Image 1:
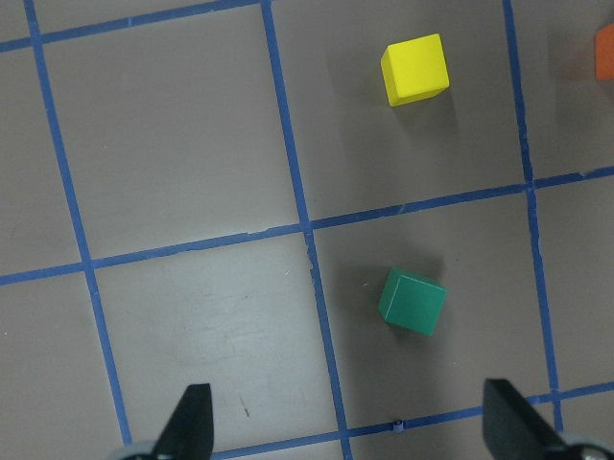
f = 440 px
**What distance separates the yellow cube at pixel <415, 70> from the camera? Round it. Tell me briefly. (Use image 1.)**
It's roughly 41 centimetres from the lens.

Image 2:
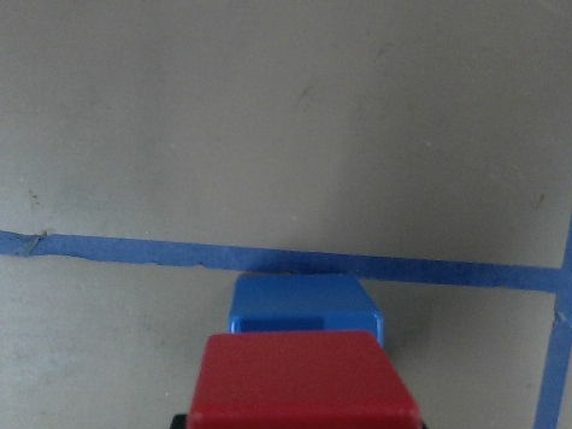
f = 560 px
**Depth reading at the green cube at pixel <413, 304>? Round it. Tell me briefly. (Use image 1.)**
43 centimetres, roughly.

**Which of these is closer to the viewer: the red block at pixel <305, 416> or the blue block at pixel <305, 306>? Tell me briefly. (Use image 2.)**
Should be the red block.

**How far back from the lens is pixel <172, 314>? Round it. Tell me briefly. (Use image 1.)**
It's roughly 48 centimetres from the lens.

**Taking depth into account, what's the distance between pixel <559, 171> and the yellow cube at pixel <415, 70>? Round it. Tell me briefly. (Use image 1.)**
About 20 centimetres, straight-line.

